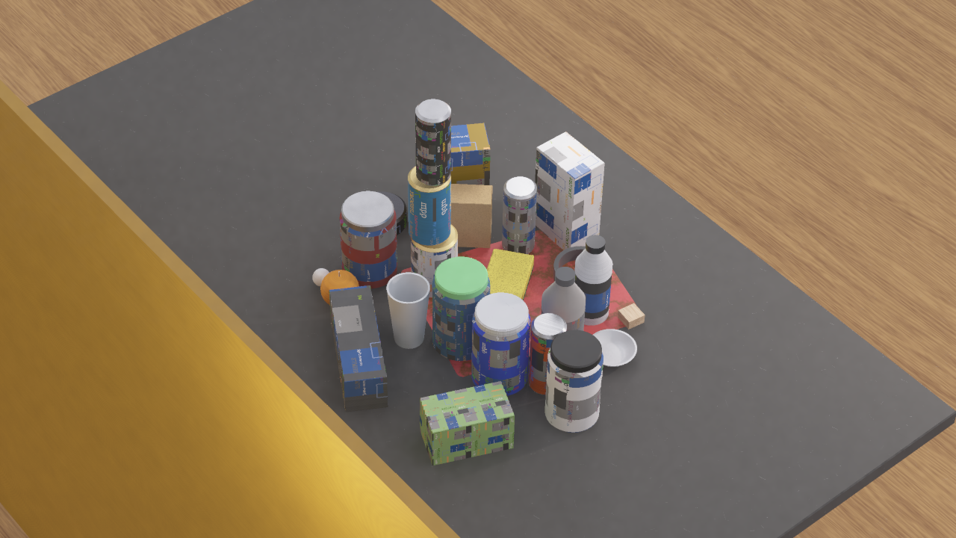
what depth is pixel (400, 110) at
[A] 3.61 meters [B] 1.76 meters
A
Distance of pixel (596, 349) from the lens?
[A] 5.70 meters [B] 3.01 meters
B
distance the jar at (500, 341) and the block at (631, 316)
[A] 0.06 meters [B] 0.61 meters [C] 0.29 meters [D] 0.13 meters
C
Quick one: depth of the jar at (500, 341)?
[A] 5.55 meters [B] 3.05 meters
B
